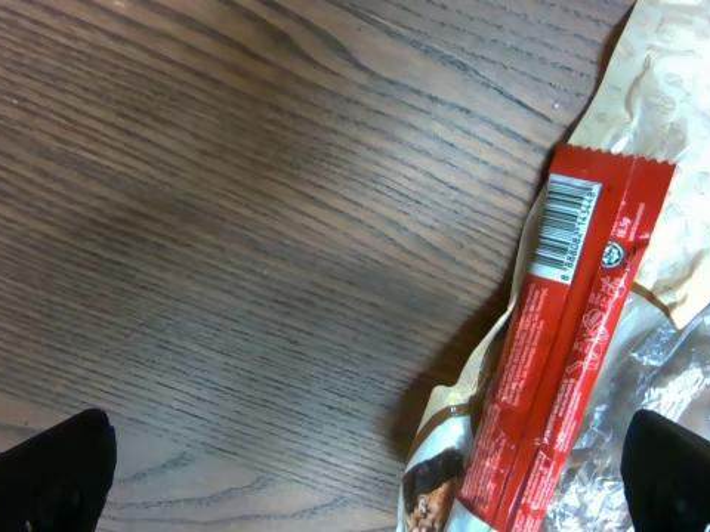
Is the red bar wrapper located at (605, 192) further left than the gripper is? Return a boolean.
False

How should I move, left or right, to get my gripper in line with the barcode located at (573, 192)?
Right

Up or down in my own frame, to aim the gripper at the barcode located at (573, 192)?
Up

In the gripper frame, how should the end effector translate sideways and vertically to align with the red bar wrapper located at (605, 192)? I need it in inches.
Right: 2.9 in; up: 1.1 in

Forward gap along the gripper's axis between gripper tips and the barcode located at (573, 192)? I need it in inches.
2.9 in

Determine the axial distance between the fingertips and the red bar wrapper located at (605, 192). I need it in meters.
0.069 m

